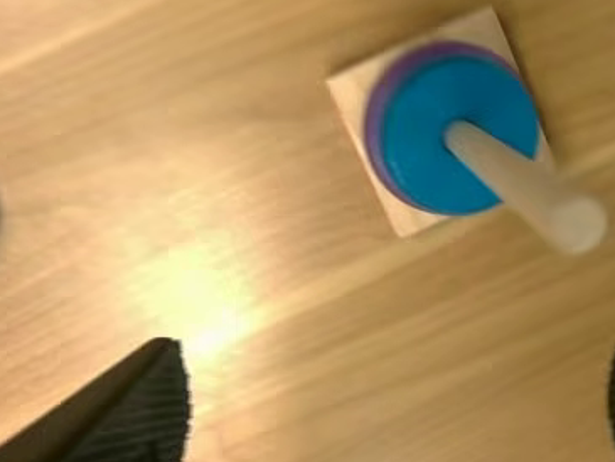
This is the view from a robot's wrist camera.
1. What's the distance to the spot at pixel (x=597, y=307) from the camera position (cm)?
Its depth is about 34.5 cm.
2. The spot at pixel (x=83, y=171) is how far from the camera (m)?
Its depth is about 0.331 m.
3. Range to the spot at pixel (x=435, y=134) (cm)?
26.1 cm or so.
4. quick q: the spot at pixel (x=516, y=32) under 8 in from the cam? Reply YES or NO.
NO
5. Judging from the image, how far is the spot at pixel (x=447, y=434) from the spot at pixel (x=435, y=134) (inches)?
That's roughly 7.3 in.
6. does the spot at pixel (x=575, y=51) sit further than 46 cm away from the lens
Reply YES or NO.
NO
